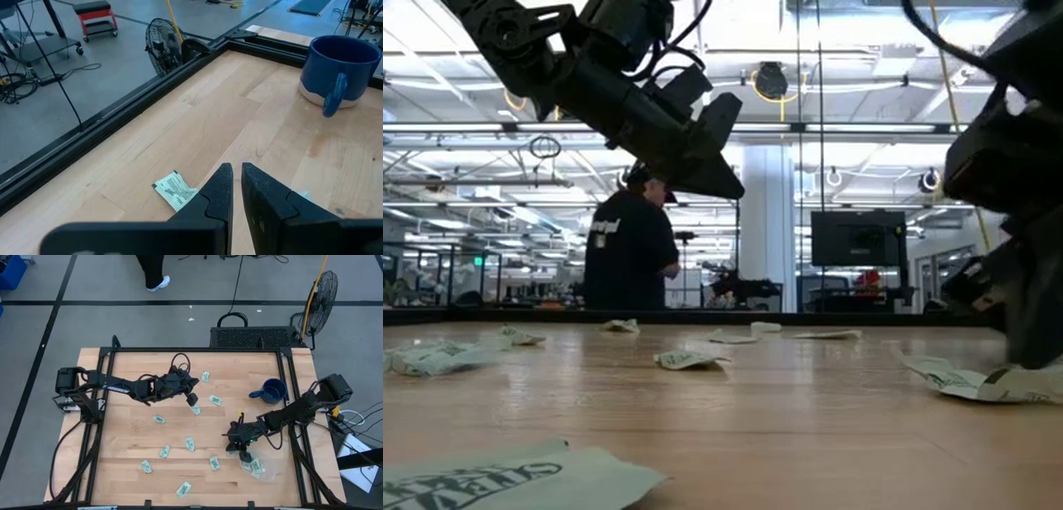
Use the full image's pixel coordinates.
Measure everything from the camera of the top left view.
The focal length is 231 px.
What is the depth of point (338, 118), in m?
0.36
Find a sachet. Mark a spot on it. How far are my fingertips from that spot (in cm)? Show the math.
Where the fingertips would meet: pixel (234, 169), depth ≈ 11.0 cm
Sachet: pixel (174, 191), depth ≈ 26.8 cm
Ahead = object depth − fingertip depth = 26.8 − 11.0 = 15.8 cm
Right of the fingertips ≈ -5.6 cm
Down from the fingertips ≈ 5.2 cm
Total distance = √(ahead² + right² + down²) = √(15.8² + (-5.6)² + 5.2²) = 17.6 cm
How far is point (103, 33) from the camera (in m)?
2.90
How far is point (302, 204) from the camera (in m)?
0.07
